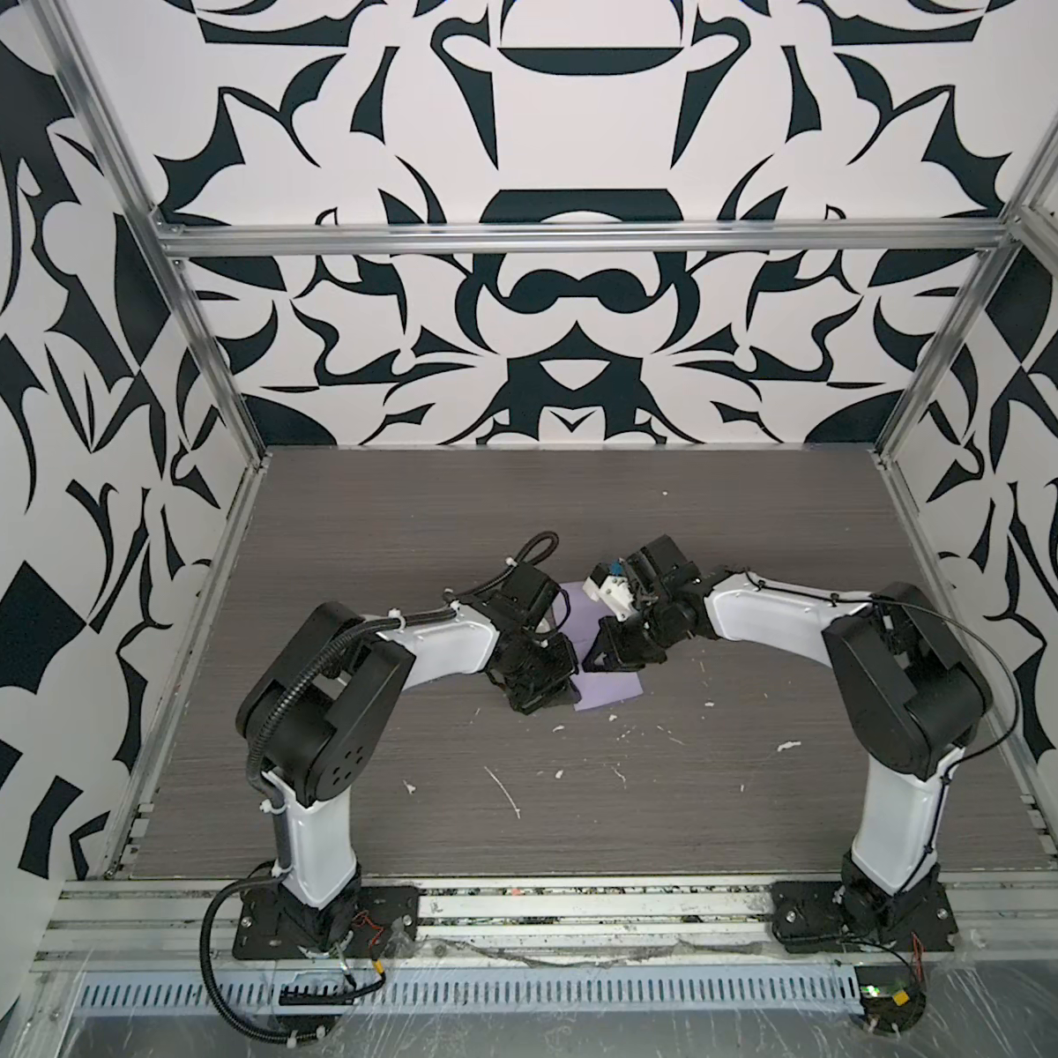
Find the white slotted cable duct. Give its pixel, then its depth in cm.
(138, 990), 71.7 cm
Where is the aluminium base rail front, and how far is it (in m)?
(92, 925), 0.765 m
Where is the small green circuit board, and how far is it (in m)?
(894, 995), 0.717 m
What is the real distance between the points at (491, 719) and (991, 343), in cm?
93.0
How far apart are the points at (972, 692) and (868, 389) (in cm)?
79.5
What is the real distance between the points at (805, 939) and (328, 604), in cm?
62.1
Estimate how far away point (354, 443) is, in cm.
128.2
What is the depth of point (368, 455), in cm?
127.7
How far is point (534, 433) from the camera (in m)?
1.273
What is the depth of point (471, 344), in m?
1.124
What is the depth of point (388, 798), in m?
0.848
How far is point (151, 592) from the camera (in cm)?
96.9
